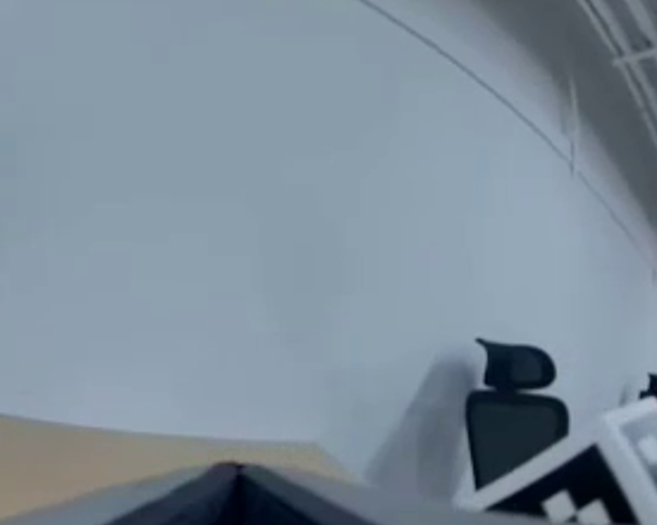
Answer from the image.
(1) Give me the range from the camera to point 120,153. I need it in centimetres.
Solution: 66.0 cm
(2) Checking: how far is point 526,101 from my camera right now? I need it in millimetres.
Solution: 1678 mm
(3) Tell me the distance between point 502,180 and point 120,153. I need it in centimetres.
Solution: 139.5 cm
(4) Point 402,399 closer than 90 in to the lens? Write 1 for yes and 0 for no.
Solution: 1
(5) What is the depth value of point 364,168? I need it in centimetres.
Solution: 104.3 cm
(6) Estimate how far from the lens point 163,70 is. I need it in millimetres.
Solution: 725 mm
